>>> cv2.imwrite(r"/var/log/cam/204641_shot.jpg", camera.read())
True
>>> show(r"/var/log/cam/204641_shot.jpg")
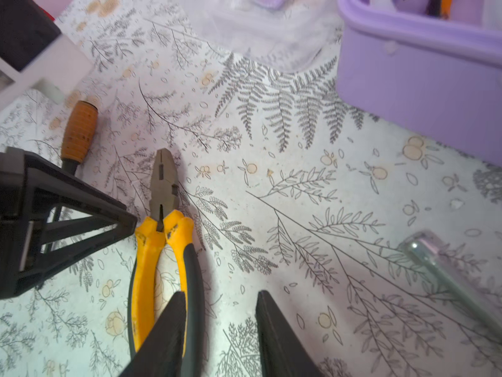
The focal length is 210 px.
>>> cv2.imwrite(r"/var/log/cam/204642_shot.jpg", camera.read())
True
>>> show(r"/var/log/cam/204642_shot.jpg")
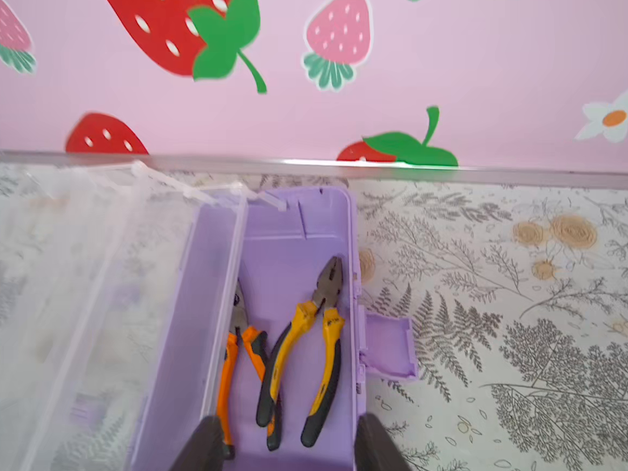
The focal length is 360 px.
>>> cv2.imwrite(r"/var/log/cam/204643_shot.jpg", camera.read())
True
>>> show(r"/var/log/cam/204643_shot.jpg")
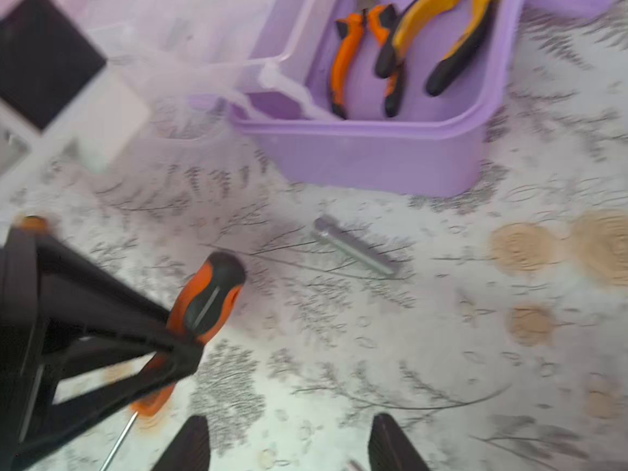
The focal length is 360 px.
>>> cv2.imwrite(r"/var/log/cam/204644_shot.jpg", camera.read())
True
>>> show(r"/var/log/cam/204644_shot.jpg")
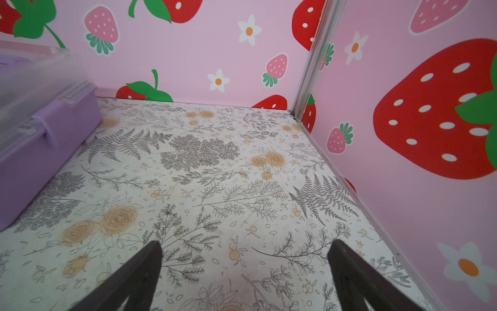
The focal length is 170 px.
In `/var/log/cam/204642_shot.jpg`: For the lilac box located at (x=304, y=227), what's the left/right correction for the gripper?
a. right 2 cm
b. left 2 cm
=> a.
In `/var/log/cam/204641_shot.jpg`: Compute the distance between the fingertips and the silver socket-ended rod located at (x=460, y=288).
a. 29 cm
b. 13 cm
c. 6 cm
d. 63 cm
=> b.
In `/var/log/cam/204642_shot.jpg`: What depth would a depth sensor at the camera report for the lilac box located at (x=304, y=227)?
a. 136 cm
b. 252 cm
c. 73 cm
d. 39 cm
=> d.
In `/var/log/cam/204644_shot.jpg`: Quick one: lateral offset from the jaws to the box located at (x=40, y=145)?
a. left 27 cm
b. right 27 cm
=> a.
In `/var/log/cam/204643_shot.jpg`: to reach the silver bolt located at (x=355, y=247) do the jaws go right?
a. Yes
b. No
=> a.
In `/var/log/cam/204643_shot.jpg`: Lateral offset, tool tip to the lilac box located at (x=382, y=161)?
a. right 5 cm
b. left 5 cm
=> a.
